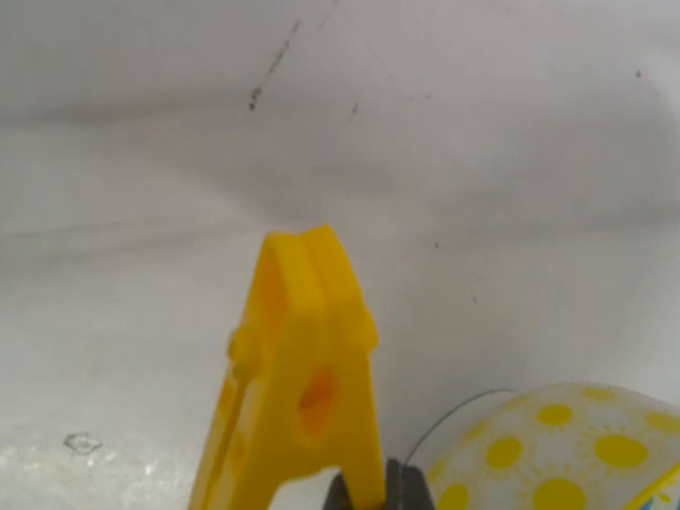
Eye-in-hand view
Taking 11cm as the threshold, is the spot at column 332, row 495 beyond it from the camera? no
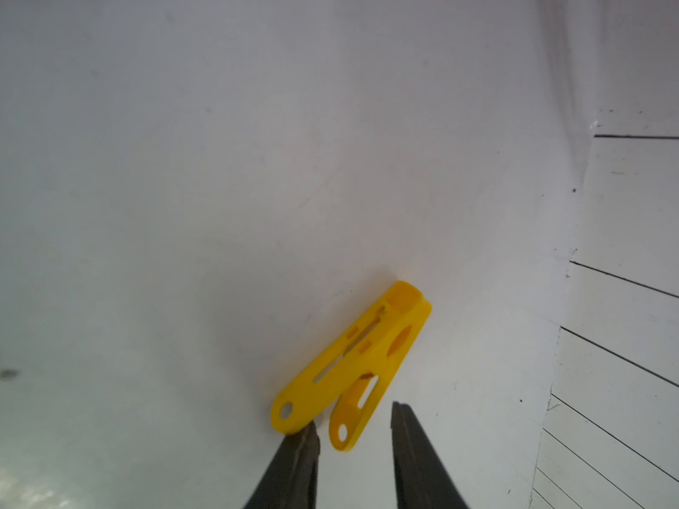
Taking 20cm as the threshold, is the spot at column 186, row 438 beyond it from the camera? no
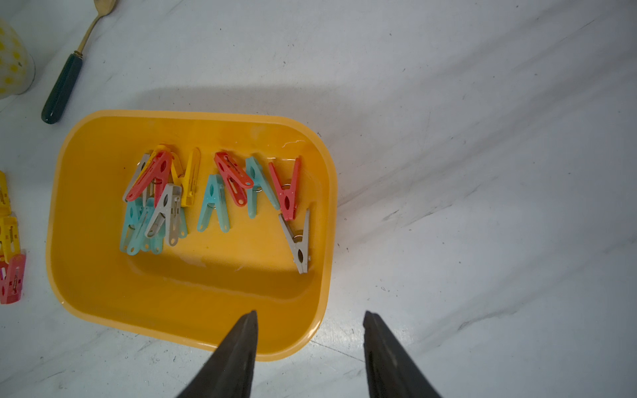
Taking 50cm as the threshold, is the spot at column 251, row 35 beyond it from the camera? no
